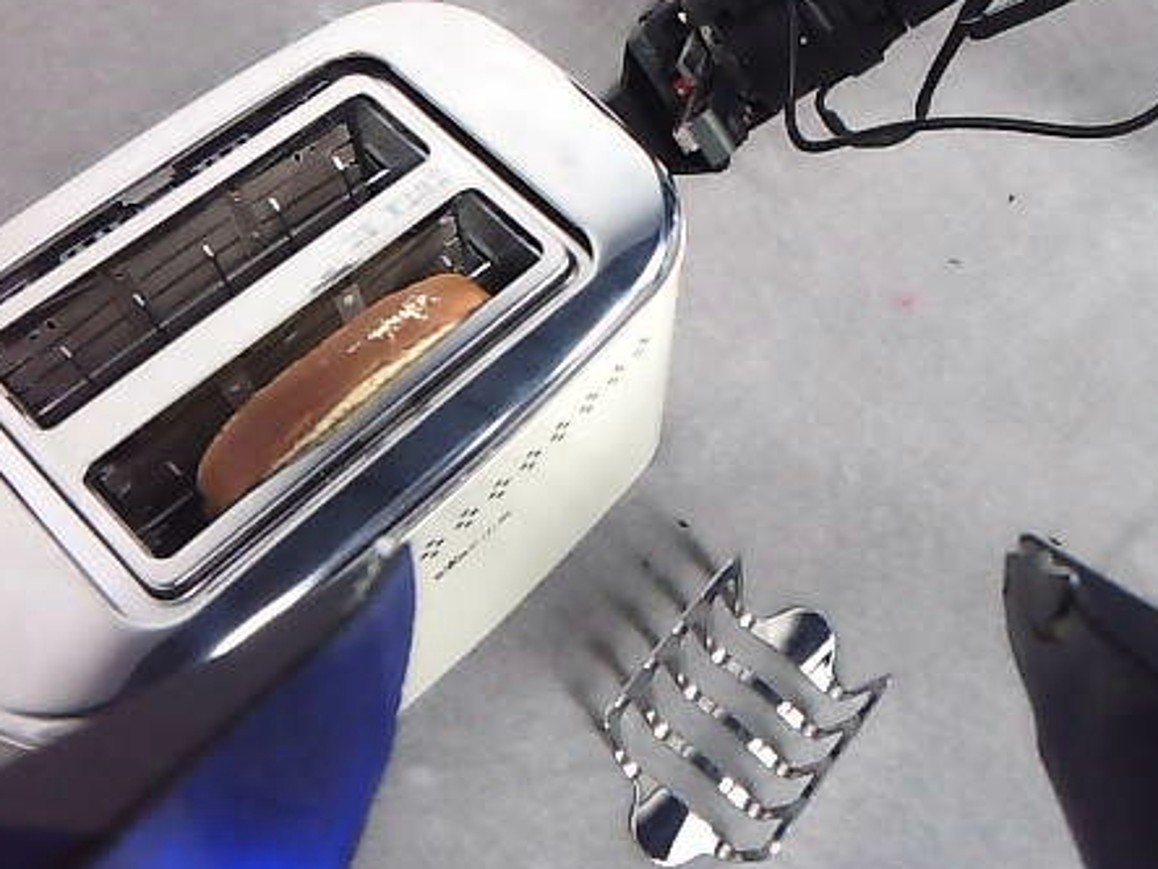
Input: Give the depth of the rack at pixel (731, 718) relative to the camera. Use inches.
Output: 19.0 in
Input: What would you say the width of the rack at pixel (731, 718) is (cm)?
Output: 8.7 cm
